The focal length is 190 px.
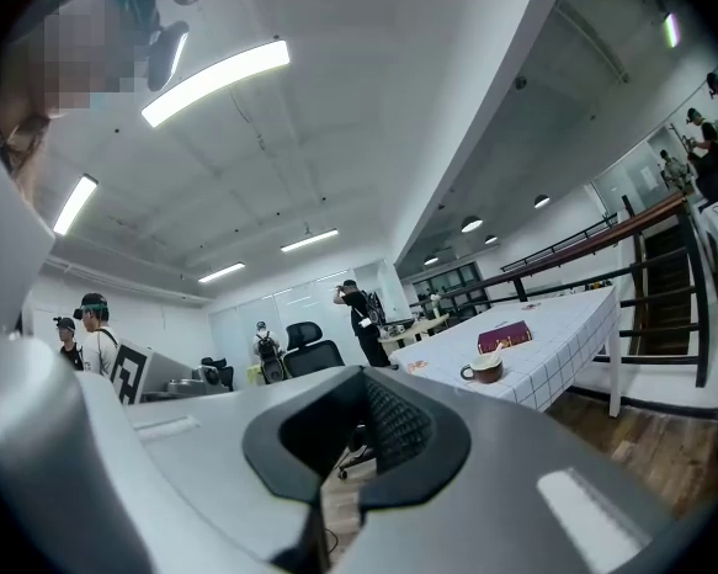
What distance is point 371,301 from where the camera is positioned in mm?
2453

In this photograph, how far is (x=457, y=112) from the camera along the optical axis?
1072 millimetres

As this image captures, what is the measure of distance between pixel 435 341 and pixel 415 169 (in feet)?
7.02

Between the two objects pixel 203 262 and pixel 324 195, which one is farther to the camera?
pixel 203 262

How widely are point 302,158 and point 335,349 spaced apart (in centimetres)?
295.9

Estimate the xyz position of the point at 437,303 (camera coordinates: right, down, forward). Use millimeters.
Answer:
(976, 213, 2203)

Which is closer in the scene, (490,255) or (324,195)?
(324,195)

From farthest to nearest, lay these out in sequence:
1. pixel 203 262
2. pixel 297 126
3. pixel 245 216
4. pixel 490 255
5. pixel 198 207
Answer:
pixel 490 255
pixel 203 262
pixel 245 216
pixel 198 207
pixel 297 126

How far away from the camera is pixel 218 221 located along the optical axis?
328.3cm

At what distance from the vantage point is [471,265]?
5849 millimetres

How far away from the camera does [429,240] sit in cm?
581.5

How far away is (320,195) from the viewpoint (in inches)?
143.58

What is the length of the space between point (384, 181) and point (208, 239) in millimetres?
4255

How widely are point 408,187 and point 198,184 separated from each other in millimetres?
3426

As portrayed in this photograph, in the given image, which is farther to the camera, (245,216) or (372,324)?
(245,216)

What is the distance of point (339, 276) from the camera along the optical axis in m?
4.69

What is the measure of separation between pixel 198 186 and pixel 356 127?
277.6 cm

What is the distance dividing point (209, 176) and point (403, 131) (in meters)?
3.03

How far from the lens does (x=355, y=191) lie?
3.83m

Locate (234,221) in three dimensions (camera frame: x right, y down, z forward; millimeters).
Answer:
(-2715, -1400, 3484)

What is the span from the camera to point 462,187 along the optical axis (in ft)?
13.08

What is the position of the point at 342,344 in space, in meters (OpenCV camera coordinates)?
(-0.394, 1.408, 4.483)

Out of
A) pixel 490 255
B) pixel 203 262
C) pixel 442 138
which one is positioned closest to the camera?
pixel 442 138
